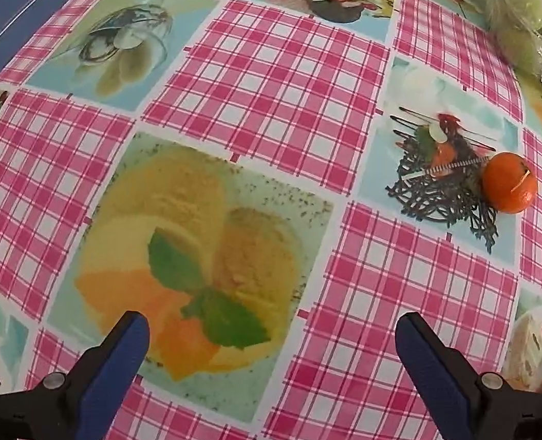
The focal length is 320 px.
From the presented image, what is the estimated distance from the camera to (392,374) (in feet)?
0.433

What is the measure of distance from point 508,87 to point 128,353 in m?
0.314

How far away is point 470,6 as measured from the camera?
0.778ft

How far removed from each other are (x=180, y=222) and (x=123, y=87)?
9.9 cm

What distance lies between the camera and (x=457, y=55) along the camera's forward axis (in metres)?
0.198

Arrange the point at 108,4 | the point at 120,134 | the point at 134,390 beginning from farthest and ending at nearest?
the point at 108,4
the point at 120,134
the point at 134,390

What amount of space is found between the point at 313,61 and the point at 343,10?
71mm

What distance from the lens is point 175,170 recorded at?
15.4 centimetres

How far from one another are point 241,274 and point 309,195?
2.00 inches

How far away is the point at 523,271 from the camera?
15.1 cm

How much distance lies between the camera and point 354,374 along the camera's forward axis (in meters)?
0.131

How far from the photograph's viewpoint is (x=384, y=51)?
0.189m

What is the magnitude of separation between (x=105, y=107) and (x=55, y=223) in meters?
0.075

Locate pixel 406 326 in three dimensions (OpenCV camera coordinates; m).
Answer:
(0.048, 0.038, 0.101)

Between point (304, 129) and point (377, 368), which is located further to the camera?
point (304, 129)

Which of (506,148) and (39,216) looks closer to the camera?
(39,216)

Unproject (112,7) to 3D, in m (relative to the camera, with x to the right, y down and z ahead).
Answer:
(-0.130, -0.176, 0.192)

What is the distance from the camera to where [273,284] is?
5.58 inches

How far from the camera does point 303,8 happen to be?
0.642ft

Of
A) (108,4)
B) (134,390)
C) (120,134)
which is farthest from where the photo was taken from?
(108,4)

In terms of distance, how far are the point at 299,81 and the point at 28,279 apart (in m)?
0.192

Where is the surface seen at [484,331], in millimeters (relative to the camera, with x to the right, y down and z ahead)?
(121, 62, 140)

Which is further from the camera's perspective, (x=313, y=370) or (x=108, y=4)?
(x=108, y=4)
